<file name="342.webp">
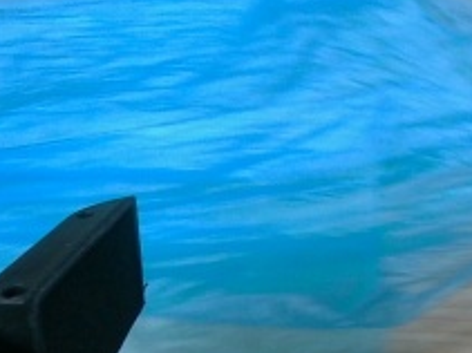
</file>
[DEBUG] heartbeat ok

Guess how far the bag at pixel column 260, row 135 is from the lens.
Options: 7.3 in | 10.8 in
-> 7.3 in
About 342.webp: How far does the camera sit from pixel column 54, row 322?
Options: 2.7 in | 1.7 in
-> 2.7 in
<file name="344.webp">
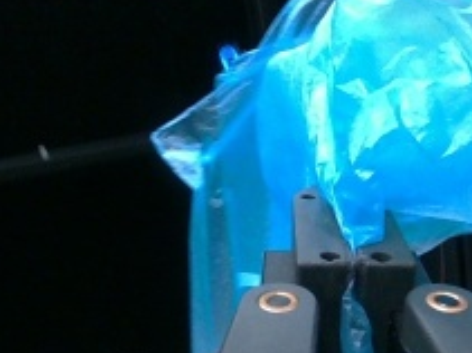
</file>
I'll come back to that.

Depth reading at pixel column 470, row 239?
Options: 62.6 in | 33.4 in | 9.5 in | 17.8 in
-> 62.6 in
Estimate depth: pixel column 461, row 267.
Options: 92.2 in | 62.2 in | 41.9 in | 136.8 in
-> 62.2 in
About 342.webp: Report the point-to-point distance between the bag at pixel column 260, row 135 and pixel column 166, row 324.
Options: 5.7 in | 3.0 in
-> 3.0 in
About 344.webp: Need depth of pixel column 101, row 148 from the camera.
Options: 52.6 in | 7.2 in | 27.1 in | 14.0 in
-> 52.6 in
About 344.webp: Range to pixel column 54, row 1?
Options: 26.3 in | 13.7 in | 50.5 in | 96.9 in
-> 50.5 in
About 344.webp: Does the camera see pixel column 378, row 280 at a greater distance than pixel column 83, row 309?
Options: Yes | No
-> No
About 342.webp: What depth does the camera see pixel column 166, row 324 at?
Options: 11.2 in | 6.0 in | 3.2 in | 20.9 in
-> 6.0 in
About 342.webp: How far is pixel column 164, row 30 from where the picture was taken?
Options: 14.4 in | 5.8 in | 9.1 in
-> 9.1 in
